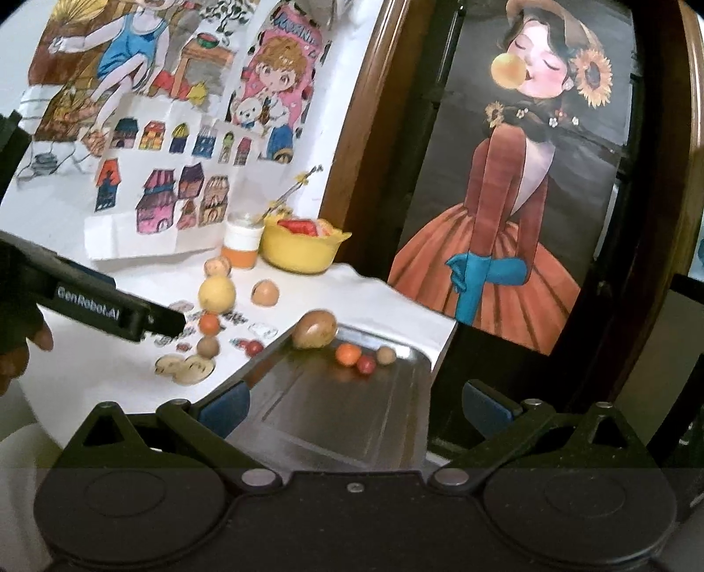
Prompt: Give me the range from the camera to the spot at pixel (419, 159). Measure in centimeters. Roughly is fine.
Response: 93

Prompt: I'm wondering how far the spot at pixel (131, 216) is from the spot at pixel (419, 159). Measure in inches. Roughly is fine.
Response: 32

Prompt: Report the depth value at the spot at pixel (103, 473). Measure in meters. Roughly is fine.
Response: 0.04

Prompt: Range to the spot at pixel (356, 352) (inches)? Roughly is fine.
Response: 17

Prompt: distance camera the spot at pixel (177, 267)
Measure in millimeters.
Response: 561

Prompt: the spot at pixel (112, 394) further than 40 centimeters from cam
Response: no

